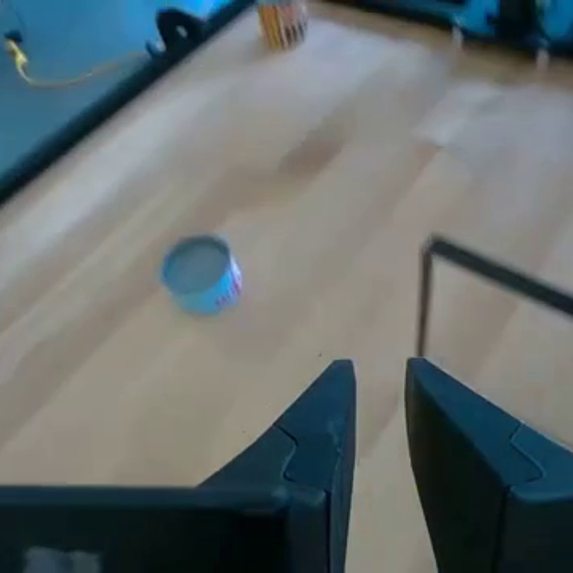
In this image, the depth of the round blue-walled can is roughly 0.448 m.
The width across the round blue-walled can works out to 0.063 m.
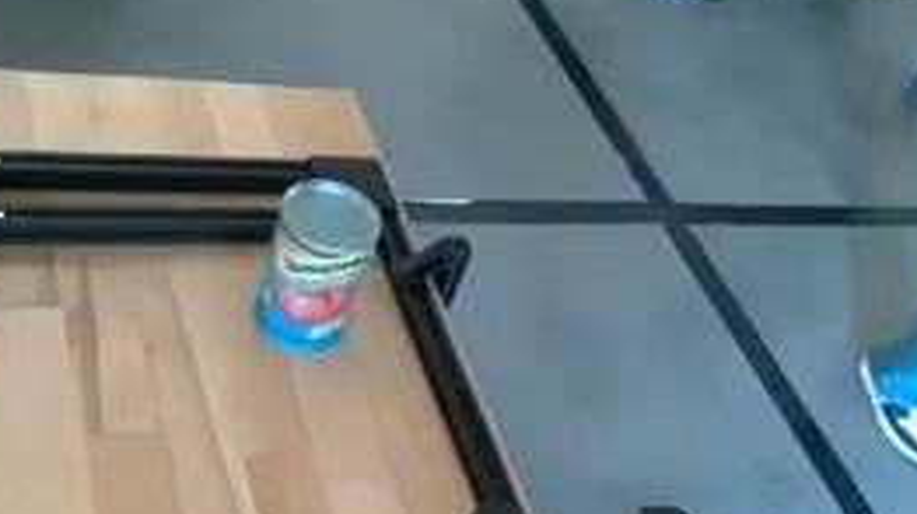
In this image, the depth of the can at pixel x=330, y=222 is roughly 0.751 m.
The width across the can at pixel x=330, y=222 works out to 0.062 m.
